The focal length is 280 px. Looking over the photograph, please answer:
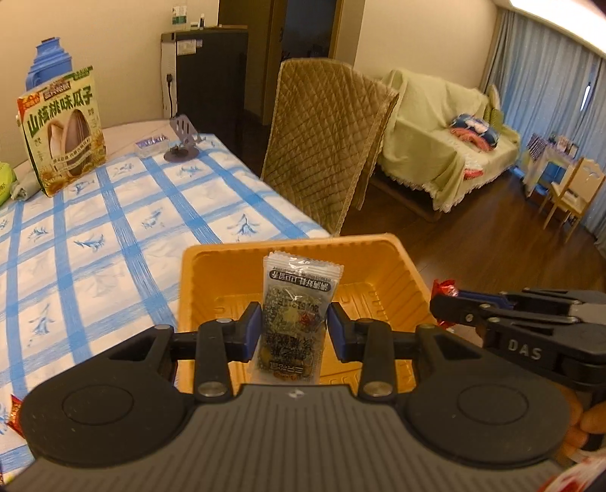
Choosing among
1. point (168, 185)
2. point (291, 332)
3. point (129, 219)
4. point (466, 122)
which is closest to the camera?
point (291, 332)

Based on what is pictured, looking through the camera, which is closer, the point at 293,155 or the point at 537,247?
the point at 293,155

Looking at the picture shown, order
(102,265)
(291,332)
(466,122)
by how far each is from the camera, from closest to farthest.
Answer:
(291,332), (102,265), (466,122)

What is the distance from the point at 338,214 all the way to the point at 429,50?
2.215 m

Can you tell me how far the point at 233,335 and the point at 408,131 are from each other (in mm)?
1921

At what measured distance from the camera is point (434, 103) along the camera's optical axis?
201.6 cm

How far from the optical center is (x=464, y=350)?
0.241 feet

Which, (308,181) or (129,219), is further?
(308,181)

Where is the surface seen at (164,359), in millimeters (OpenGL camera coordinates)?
(-40, -37, -74)

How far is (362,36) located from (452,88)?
126.1 cm

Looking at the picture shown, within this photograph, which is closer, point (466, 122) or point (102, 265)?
point (102, 265)

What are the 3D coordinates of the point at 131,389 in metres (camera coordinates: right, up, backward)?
(-0.040, -0.036, -0.053)

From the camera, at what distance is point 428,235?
1.748 metres

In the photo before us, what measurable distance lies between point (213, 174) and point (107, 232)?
0.813 ft

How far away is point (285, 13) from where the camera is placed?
2.101 metres

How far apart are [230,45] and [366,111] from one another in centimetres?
61.1

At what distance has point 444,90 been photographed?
6.939ft

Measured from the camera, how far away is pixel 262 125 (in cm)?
282.4

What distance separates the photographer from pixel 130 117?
1.067 m

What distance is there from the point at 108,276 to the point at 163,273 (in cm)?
8.7

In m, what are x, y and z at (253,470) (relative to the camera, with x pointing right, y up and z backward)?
(-0.007, -0.040, -0.037)

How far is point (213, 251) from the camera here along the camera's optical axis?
31.6 cm

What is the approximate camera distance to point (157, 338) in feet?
0.272
